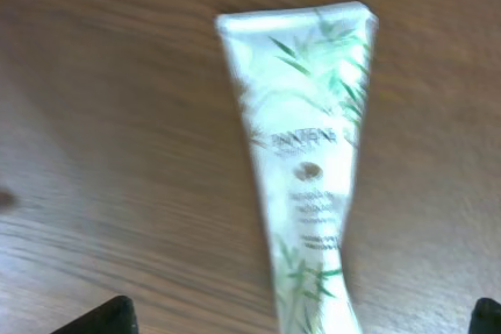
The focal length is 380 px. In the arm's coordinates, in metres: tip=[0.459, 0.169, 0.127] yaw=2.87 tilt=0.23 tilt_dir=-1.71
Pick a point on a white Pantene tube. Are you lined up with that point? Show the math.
White Pantene tube: pixel (298, 51)
Where the gripper would land: (309, 193)
Error right in the picture ≈ -0.007 m
Error up in the picture ≈ 0.080 m
Picture right, in the arm's axes = (cos(yaw), sin(yaw)) = (cos(2.87), sin(2.87)) = (-0.963, 0.268)
Picture up, in the arm's axes = (-sin(yaw), cos(yaw)) = (-0.268, -0.963)
Move = error right * picture right + error up * picture up = -0.007 * (-0.963, 0.268) + 0.080 * (-0.268, -0.963) = (-0.015, -0.079) m
New position = tip + move = (0.459, 0.169) + (-0.015, -0.079) = (0.444, 0.090) m
Length of the move = sqrt((-0.015)^2 + (-0.079)^2) = 0.080 m
Lined up (within 0.02 m)? 0.080 >= 0.02, so no
